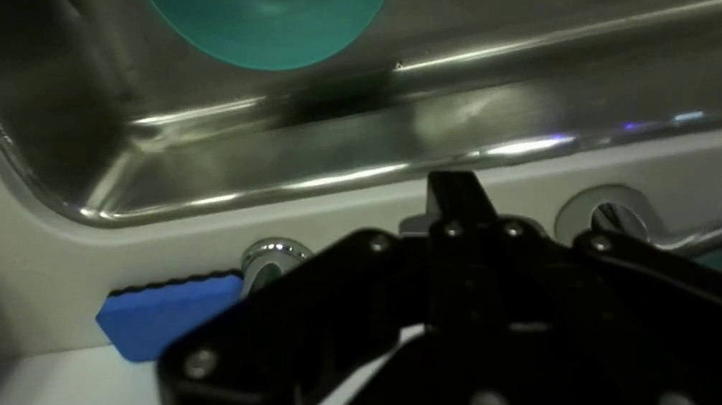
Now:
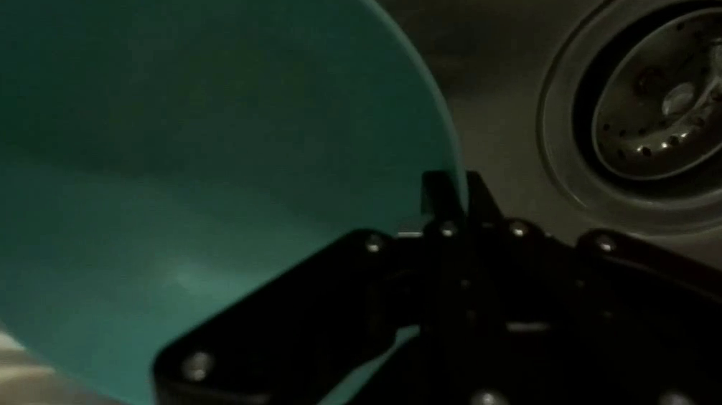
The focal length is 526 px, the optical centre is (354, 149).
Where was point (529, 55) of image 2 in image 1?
out of view
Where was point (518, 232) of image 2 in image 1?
on the gripper
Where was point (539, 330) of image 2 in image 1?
on the gripper
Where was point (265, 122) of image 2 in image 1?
out of view
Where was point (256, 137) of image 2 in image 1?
out of view
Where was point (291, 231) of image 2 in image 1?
[322, 6]
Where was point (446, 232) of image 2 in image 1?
on the gripper
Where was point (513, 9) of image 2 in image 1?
out of view
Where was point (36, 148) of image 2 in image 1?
out of view
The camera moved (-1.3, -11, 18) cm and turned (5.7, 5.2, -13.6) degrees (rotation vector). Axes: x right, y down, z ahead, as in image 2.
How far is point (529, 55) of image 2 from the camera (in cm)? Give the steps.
Match in image 1: out of view, so can't triangulate
Depth ≈ 20.5 cm
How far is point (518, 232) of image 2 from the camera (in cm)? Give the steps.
Match in image 1: it moves with the camera, so can't triangulate
Depth ≈ 12.7 cm
